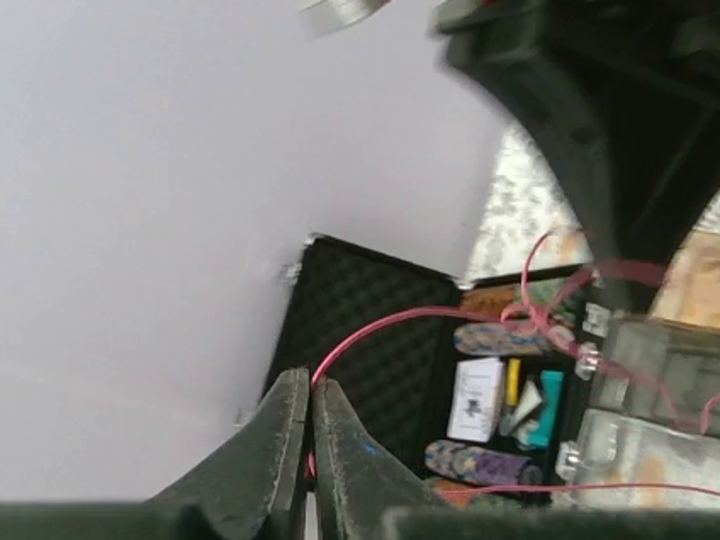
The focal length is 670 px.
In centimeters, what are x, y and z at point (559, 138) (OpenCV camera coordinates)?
(6.8, -4.5, 23.4)

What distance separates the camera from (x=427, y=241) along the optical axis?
3.023 feet

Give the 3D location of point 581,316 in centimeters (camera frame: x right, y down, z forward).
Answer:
(21.5, 4.6, 66.1)

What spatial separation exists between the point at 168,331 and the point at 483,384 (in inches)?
14.48

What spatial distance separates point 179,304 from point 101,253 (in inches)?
4.15

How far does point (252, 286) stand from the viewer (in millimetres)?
812

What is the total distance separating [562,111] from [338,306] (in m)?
0.608

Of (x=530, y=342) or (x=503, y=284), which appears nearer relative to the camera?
(x=530, y=342)

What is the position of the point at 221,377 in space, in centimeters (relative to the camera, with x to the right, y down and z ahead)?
(-16.7, 13.0, 78.9)

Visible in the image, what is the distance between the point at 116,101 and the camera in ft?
2.461

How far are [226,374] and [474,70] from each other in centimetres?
62.9

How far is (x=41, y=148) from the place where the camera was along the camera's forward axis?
71.1cm

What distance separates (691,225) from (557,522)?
24.0cm

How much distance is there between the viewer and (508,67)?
213 millimetres

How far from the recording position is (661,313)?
2.045 feet

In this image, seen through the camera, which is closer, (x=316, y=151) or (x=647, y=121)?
(x=647, y=121)

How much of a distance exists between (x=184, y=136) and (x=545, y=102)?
0.631m

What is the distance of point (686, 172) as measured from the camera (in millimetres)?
235

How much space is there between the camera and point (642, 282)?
0.818 feet

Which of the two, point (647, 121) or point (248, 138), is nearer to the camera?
point (647, 121)

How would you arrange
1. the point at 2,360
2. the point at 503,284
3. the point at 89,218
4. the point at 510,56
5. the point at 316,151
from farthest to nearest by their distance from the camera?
the point at 316,151
the point at 503,284
the point at 89,218
the point at 2,360
the point at 510,56

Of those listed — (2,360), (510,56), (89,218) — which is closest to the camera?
(510,56)

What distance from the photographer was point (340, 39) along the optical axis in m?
0.881
